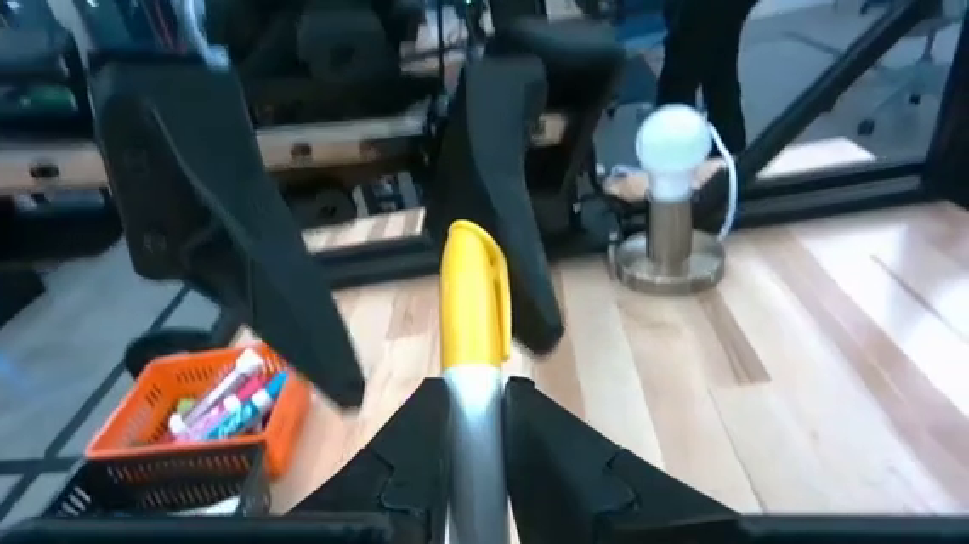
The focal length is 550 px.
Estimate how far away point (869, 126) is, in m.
2.37
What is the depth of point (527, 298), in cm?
12.2
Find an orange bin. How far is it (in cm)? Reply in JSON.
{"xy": [162, 453], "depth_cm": 39.2}
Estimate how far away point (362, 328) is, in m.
0.57
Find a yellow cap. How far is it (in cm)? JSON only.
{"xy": [476, 303], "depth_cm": 11.2}
